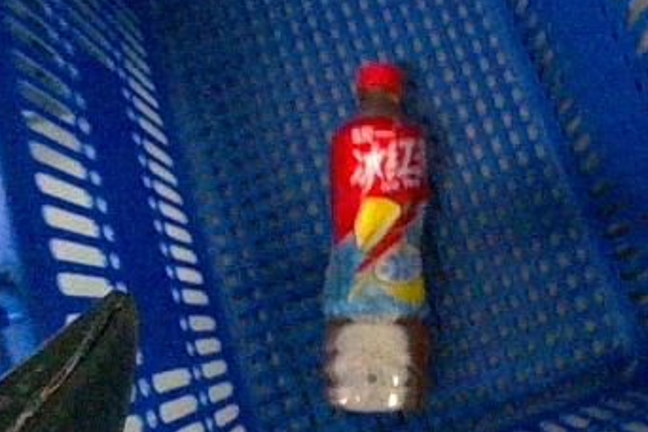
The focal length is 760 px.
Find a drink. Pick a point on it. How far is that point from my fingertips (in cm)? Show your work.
Where the fingertips would meet: pixel (436, 322), depth ≈ 10.0 cm
Drink: pixel (374, 351), depth ≈ 44.8 cm
Ahead = object depth − fingertip depth = 44.8 − 10.0 = 34.8 cm
Right of the fingertips ≈ -1.0 cm
Down from the fingertips ≈ 9.5 cm
Straight-line distance = √(ahead² + right² + down²) = √(34.8² + (-1.0)² + 9.5²) = 36.1 cm
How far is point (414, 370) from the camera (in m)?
0.450
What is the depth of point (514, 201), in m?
0.515
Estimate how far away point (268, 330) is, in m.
0.499
